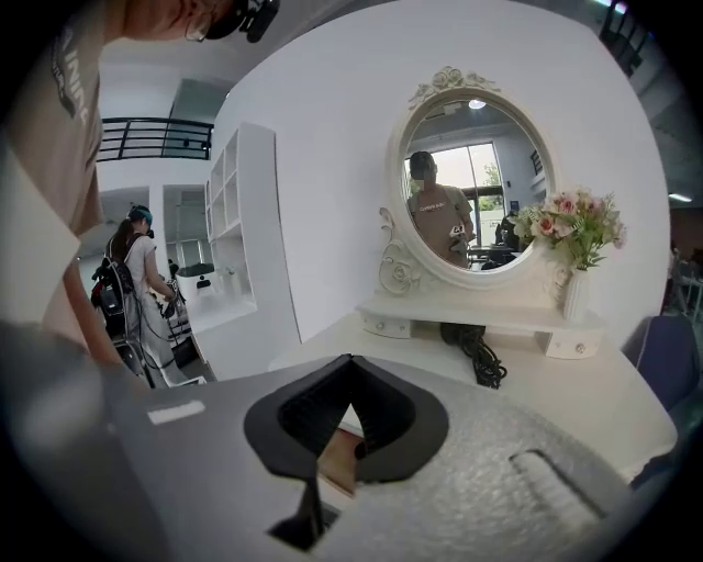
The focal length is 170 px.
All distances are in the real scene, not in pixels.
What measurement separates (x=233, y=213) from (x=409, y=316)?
1.16 metres

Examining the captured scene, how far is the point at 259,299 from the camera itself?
0.86 m

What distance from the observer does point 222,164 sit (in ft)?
3.09

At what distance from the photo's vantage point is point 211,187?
105.4 centimetres

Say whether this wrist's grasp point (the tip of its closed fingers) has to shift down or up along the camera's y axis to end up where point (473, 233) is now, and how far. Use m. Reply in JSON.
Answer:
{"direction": "up", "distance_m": 0.183}

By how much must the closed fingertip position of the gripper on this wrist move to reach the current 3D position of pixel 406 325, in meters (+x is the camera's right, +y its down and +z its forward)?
(0.169, 0.085, 0.353)

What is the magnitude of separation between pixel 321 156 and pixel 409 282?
668 mm

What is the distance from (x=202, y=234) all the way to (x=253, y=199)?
3.80m

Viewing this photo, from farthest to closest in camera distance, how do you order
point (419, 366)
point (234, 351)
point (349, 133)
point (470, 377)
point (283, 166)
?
point (283, 166) → point (234, 351) → point (349, 133) → point (419, 366) → point (470, 377)

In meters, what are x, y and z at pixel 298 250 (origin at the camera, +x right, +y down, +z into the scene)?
(-0.294, -0.151, 0.892)

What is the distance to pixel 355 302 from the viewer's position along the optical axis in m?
0.72

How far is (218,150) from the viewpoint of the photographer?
162.7cm

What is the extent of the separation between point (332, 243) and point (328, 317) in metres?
0.39

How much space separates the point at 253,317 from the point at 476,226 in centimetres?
106.5

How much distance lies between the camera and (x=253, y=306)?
89.1 centimetres

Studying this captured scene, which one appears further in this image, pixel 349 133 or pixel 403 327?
pixel 349 133

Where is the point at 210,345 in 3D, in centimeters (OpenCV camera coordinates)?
(-69.0, 33.1, 63.7)

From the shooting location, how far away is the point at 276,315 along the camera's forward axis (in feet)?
3.11

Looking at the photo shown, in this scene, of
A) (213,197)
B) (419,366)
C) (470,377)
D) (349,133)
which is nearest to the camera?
(470,377)

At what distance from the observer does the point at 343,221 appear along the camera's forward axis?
0.66m

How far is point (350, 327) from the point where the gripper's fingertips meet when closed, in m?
0.50

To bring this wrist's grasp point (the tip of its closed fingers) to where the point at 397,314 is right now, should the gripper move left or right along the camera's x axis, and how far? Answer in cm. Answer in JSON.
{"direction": "right", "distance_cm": 13.7}

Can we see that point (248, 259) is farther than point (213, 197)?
No

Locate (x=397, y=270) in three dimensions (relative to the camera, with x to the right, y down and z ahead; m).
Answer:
(0.153, -0.025, 0.542)

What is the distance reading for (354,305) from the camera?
0.73 meters

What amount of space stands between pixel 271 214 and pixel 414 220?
31.70 inches

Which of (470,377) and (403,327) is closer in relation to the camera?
(470,377)
